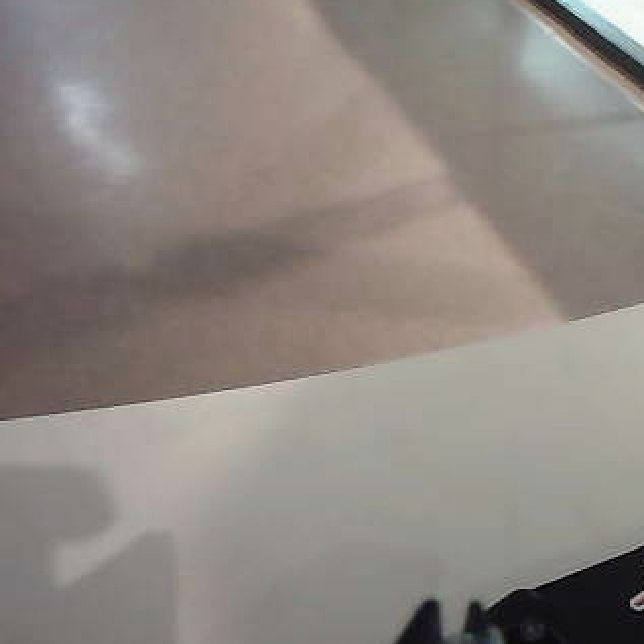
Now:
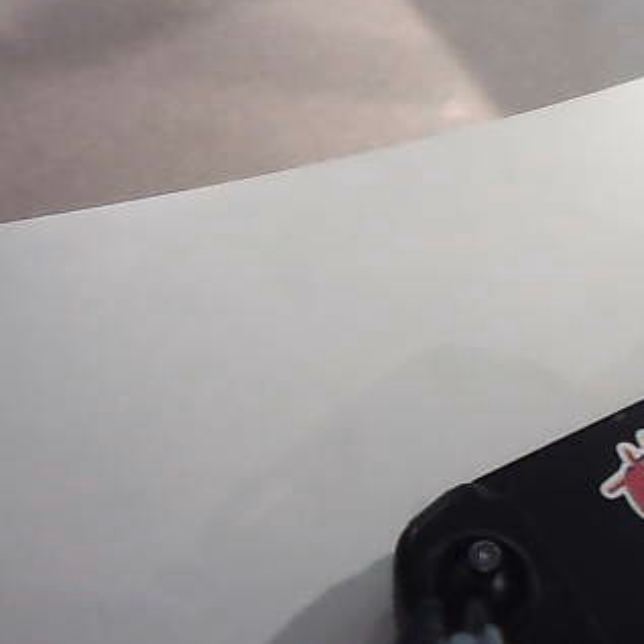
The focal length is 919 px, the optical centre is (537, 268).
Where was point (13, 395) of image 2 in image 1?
[187, 522]
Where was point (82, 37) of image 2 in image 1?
[216, 272]
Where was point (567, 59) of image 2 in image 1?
[642, 289]
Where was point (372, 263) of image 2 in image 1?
[458, 432]
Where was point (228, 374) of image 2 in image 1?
[345, 513]
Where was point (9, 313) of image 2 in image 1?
[187, 463]
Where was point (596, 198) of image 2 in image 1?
[639, 386]
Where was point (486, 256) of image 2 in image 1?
[548, 430]
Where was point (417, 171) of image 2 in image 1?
[496, 364]
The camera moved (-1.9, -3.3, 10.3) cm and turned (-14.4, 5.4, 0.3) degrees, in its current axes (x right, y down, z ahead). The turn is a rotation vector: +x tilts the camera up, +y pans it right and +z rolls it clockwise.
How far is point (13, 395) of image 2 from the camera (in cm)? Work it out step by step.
Match in image 1: (187, 522)
Lens distortion: small
Without the rotation = (187, 522) rotated by (14.4, -5.4, -0.3) degrees = (100, 292)
Parallax in y = 292 - 395 = -103 px
Pixels from centre = 292 - 268 = 24 px
Depth = (focal length * move down - pixels from centre * move ahead) / parallax = (919 * (-3.3) - 24 * 10.3) / (-103) = (-3032.7 - 247.2) / (-103) = -3279.9 / (-103) = 31.8 cm
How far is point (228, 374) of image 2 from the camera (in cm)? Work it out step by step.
Match in image 1: (345, 513)
Lens distortion: small
Without the rotation = (345, 513) rotated by (14.4, -5.4, -0.3) degrees = (261, 280)
Parallax in y = 280 - 374 = -94 px
Pixels from centre = 280 - 268 = 12 px
Depth = (focal length * move down - pixels from centre * move ahead) / parallax = (919 * (-3.3) - 12 * 10.3) / (-94) = (-3032.7 - 123.6) / (-94) = -3156.3 / (-94) = 33.6 cm
